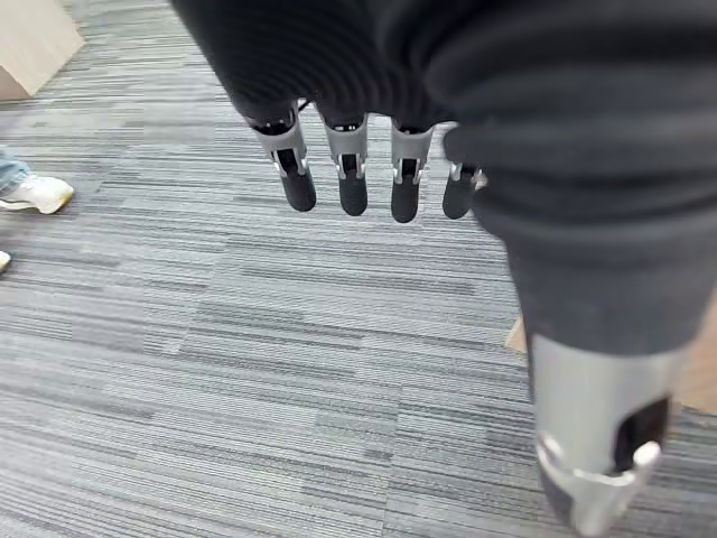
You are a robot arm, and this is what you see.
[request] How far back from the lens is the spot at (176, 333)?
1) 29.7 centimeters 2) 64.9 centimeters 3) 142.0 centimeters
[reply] 2
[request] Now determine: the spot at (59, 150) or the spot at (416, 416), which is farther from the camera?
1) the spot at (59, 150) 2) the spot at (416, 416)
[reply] 1
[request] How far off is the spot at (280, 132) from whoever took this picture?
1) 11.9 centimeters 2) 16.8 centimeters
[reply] 1
